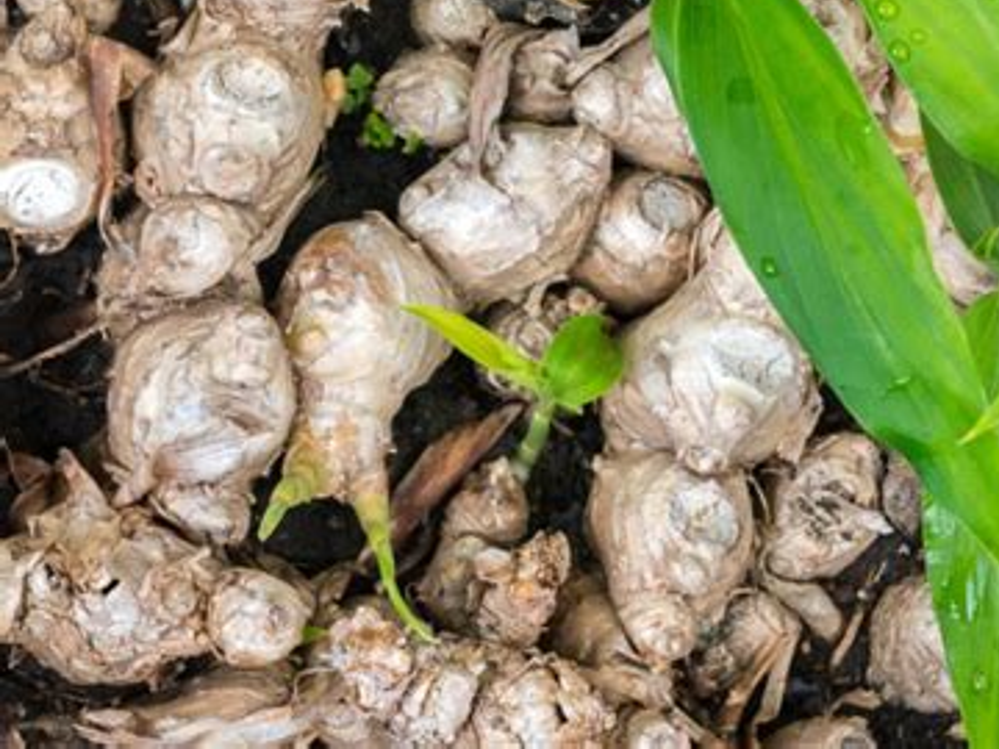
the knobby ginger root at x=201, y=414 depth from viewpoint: 55.2 cm
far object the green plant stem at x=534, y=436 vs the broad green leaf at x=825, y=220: the green plant stem
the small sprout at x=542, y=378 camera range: 57.0 cm
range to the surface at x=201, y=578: 55.6 cm
